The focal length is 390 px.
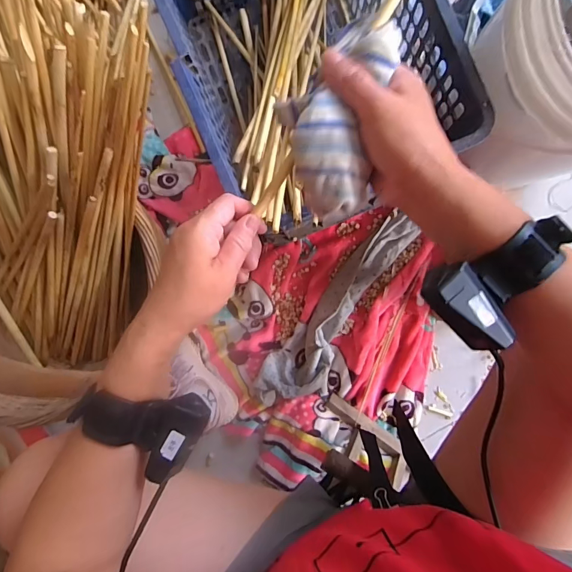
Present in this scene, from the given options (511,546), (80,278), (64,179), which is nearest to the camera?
(511,546)

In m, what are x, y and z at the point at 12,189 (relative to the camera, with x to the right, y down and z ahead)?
(-0.358, -0.126, 0.504)

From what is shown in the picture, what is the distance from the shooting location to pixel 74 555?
0.29 meters

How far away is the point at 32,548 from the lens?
286 millimetres

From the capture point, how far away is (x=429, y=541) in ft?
0.98

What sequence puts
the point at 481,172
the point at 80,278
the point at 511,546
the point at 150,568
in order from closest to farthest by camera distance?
the point at 511,546
the point at 150,568
the point at 80,278
the point at 481,172

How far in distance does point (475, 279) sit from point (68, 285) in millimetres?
575

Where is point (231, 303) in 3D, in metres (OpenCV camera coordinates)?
(-0.109, 0.034, 0.777)

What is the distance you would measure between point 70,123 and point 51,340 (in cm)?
41.0

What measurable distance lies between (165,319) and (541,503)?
1.238 feet

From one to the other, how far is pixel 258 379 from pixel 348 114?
576 millimetres

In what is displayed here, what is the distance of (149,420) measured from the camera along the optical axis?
310 millimetres

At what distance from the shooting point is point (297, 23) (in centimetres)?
65.0

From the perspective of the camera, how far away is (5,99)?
442mm

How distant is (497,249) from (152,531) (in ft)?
1.43

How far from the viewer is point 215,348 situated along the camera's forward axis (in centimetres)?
80.3

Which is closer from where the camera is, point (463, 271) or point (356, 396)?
point (463, 271)

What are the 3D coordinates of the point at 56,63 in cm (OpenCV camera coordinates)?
(-24.1, -23.4, 40.5)

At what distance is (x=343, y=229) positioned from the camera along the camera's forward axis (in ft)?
2.52

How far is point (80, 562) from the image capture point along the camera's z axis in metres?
0.29

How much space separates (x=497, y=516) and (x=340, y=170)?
0.36m

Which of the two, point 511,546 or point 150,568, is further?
point 150,568

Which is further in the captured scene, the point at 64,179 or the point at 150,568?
the point at 64,179
